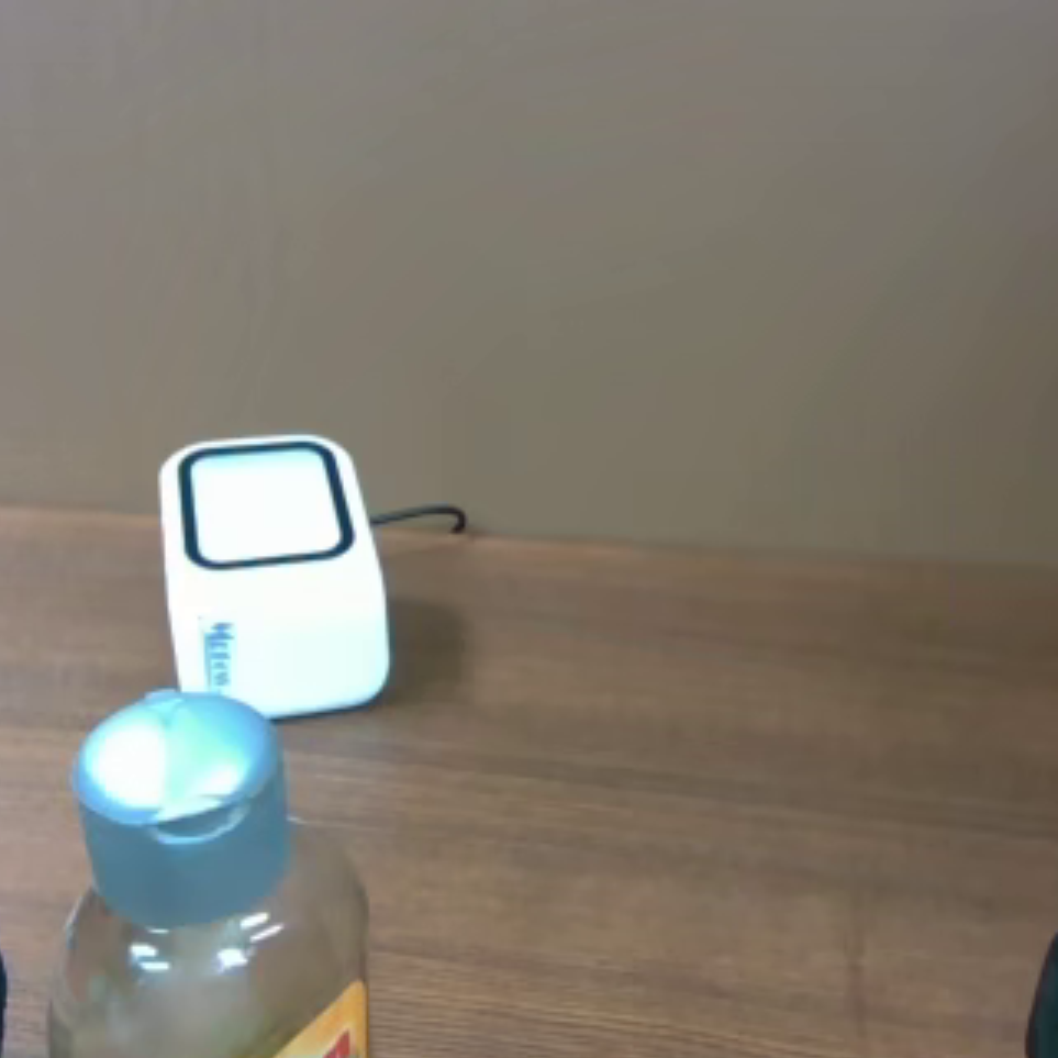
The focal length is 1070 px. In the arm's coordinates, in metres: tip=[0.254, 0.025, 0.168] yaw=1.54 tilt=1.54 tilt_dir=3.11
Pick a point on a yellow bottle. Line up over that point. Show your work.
Yellow bottle: at (209, 993)
Spot straight below the gripper: below the image
Gap right in the image ~ -0.047 m
Gap up in the image ~ 0.049 m
Image right, in the arm's axes = (cos(yaw), sin(yaw)) = (cos(1.54), sin(1.54)) = (0.031, 1.000)
Image up, in the arm's axes = (-sin(yaw), cos(yaw)) = (-1.000, 0.031)
Move = gap right * image right + gap up * image up = -0.047 * (0.031, 1.000) + 0.049 * (-1.000, 0.031) = (-0.050, -0.045) m
New position = tip + move = (0.254, 0.025) + (-0.050, -0.045) = (0.204, -0.020) m
Length of the move = sqrt((-0.050)**2 + (-0.045)**2) = 0.067 m
Lined up to begin with (within 0.02 m)? 0.067 >= 0.02, so no
